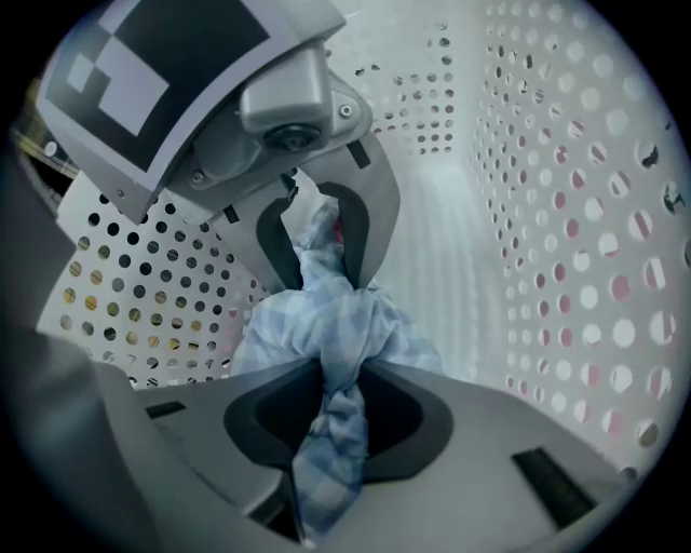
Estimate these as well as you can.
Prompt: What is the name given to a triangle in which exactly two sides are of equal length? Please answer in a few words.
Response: An isosceles triangle

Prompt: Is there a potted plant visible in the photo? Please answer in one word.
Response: No

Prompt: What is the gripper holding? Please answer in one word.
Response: Cloth

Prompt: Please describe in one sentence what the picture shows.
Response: A wide-angle view shows grey robotic gripper parts with dark pads grasping a light blue and white checked cloth inside a white basket with perforated walls.

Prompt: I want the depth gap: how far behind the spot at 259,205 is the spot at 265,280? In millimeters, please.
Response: about 30 millimetres

